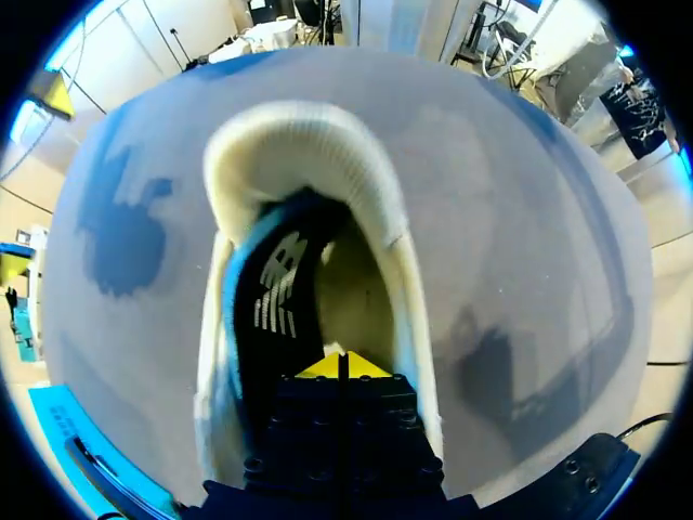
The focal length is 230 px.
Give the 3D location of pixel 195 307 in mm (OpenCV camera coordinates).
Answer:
(-119, 33, 152)

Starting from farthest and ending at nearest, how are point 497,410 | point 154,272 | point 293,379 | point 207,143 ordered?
point 207,143, point 154,272, point 497,410, point 293,379

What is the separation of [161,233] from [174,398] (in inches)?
6.07

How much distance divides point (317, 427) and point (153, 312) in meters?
0.191

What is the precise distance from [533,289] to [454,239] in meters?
0.092

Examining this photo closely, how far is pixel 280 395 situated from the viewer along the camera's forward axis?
67 millimetres

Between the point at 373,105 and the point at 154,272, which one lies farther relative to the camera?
the point at 373,105

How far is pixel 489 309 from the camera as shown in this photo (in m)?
0.148

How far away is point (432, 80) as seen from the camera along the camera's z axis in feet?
0.623

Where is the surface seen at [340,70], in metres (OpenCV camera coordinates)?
(-0.005, -0.222, 0.192)

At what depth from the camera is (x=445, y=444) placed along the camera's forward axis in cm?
12.9

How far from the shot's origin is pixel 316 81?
0.619 ft

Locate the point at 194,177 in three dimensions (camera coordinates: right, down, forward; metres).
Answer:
(-0.143, -0.084, 0.172)

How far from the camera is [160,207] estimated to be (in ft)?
0.552

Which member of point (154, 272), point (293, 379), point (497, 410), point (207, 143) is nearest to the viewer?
point (293, 379)

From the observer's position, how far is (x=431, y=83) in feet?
0.619

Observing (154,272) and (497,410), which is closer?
(497,410)

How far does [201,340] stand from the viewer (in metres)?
0.148

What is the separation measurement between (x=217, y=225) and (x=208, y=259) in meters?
0.028

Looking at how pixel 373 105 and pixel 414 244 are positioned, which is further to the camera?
pixel 373 105

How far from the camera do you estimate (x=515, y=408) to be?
5.14 inches

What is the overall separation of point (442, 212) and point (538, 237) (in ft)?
0.356

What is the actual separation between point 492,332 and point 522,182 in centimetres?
15.0
